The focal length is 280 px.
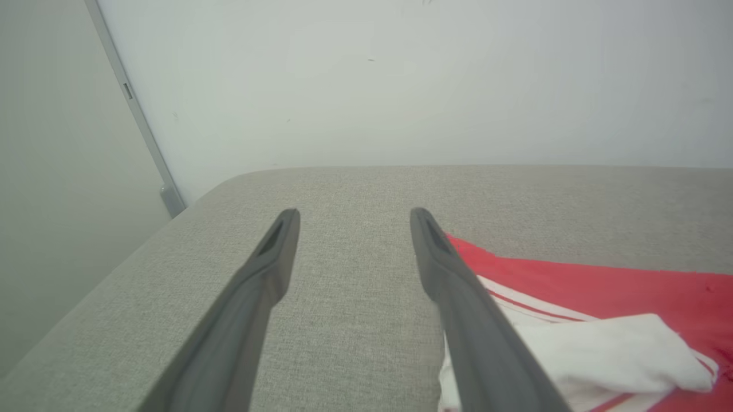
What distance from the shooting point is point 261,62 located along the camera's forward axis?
61.3cm

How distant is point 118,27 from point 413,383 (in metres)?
0.91

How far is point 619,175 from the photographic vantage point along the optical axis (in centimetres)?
39.0

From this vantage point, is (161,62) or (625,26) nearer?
(625,26)

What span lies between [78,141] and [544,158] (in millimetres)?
1024

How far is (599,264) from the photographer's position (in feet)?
0.82

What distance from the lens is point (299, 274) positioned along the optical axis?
0.28 meters

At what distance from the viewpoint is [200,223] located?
39.2cm

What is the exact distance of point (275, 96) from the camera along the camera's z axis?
648 mm

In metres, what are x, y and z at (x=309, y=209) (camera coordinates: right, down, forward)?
(-0.077, 0.019, 0.379)

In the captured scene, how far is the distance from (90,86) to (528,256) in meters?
0.89

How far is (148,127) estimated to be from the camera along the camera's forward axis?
74.0 cm

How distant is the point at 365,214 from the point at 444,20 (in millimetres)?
417

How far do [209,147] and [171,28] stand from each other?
28.5cm

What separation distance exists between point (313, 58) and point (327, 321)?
54.4cm

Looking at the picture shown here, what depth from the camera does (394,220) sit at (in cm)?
33.4

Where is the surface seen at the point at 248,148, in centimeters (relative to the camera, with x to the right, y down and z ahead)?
(-31.0, -12.4, 73.3)

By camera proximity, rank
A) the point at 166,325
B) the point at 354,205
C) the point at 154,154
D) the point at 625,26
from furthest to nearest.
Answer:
the point at 154,154 → the point at 625,26 → the point at 354,205 → the point at 166,325

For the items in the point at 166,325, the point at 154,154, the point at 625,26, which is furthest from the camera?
the point at 154,154

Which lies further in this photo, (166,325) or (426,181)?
(426,181)

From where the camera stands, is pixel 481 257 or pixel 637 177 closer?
pixel 481 257

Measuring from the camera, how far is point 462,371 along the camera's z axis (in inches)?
2.44

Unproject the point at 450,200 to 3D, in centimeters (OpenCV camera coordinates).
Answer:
(11.0, 0.6, 36.3)
